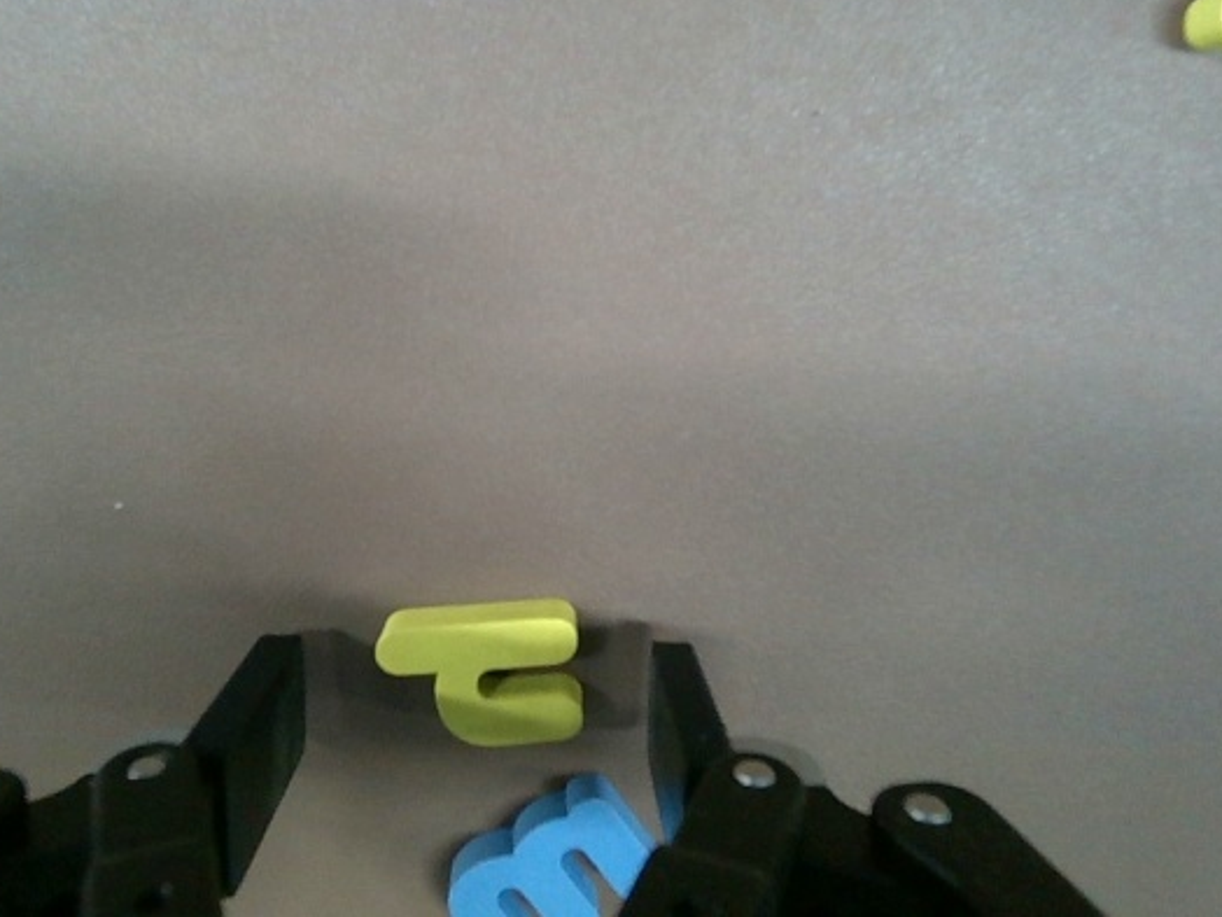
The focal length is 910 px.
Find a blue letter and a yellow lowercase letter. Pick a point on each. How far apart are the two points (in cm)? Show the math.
Blue letter: at (549, 859), depth ≈ 15.6 cm
Yellow lowercase letter: at (507, 710), depth ≈ 15.1 cm
Offset in the image plane ≈ 2.9 cm
Depth offset = 15.6 − 15.1 = 0.5 cm
Total distance = √(offset in the image plane² + depth offset²) = √(2.9² + 0.5²) = 2.9 cm
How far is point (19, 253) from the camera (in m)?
0.142
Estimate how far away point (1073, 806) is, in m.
0.166
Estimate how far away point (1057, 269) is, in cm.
14.6
